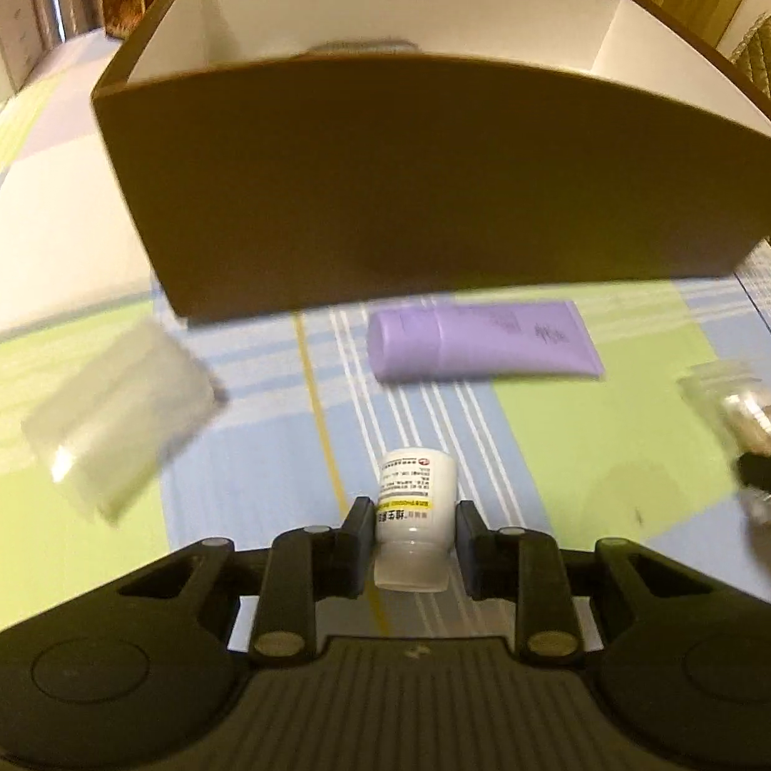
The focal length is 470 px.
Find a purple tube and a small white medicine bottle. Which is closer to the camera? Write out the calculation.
Purple tube: pixel (480, 342), depth ≈ 18.6 cm
Small white medicine bottle: pixel (414, 501), depth ≈ 14.0 cm
Comparison: 14.0 < 18.6
Answer: small white medicine bottle
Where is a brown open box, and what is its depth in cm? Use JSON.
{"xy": [430, 188], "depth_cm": 15.5}
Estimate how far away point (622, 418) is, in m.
0.21
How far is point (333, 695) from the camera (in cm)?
4.9
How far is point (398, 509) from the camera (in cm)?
14.0
